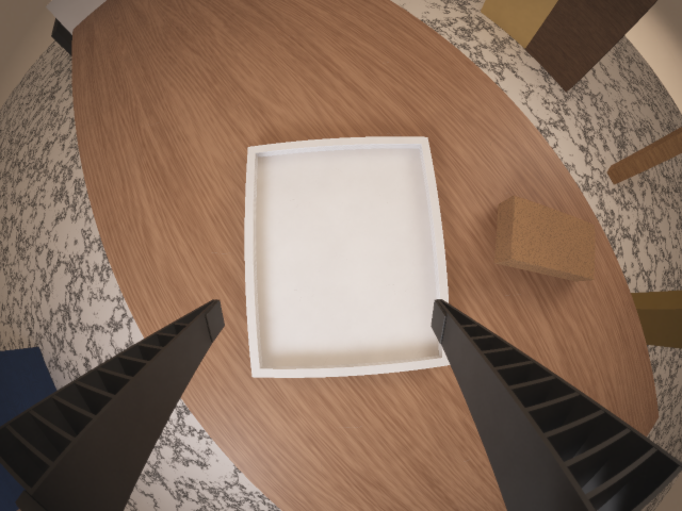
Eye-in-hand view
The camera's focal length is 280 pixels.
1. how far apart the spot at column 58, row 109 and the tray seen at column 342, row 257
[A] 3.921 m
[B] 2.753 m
B
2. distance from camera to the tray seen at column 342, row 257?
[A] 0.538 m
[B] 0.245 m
B
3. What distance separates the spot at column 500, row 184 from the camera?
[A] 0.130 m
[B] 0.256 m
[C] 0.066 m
B
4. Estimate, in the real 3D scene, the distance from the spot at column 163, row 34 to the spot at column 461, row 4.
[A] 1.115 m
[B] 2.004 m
B
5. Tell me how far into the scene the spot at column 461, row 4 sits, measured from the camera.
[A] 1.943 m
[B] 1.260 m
B
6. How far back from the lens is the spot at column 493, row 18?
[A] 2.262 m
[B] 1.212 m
B
